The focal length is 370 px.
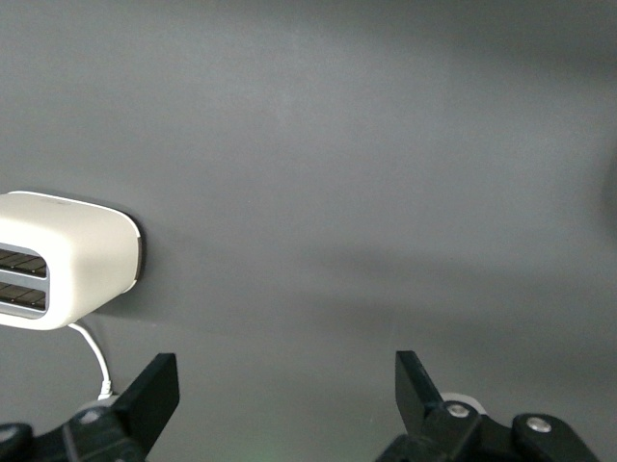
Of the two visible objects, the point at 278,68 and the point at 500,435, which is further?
the point at 278,68

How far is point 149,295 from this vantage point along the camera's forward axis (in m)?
0.597

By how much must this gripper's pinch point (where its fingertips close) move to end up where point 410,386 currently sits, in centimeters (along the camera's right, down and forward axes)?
(4.4, -1.0, -3.7)

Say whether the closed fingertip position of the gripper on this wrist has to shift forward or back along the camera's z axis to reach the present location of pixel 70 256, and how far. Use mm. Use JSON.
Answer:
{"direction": "forward", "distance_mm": 262}

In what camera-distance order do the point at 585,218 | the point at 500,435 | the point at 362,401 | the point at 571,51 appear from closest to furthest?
the point at 500,435, the point at 571,51, the point at 585,218, the point at 362,401

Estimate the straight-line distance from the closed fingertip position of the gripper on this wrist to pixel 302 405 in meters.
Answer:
0.508

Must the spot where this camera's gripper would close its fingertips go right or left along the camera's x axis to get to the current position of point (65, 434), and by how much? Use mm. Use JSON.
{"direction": "left", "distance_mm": 56}

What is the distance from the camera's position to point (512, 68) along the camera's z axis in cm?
48.5

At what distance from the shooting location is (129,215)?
0.570 metres

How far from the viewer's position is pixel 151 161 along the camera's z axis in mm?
549

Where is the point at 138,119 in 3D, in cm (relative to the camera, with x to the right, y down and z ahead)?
(-25.1, -16.7, 53.7)

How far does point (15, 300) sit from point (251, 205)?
1.036 feet

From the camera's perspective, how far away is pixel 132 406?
0.115 m

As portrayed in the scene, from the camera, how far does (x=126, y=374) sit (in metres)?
0.632

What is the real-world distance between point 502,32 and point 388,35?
0.145 meters

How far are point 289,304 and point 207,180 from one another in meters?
0.225

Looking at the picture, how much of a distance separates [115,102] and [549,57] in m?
0.594

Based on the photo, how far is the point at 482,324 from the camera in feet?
1.855

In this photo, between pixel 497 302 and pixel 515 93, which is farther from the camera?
pixel 497 302

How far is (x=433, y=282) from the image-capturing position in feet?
1.827

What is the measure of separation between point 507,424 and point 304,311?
380mm

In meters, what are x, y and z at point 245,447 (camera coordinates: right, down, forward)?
(-0.115, 0.370, 0.647)

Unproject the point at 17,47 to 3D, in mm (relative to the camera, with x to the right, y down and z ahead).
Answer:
(-418, -267, 529)

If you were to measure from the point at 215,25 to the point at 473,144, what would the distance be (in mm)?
387

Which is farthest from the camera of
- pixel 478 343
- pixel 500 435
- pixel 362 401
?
pixel 362 401

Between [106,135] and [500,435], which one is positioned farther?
[106,135]

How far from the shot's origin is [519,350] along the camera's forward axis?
570 millimetres
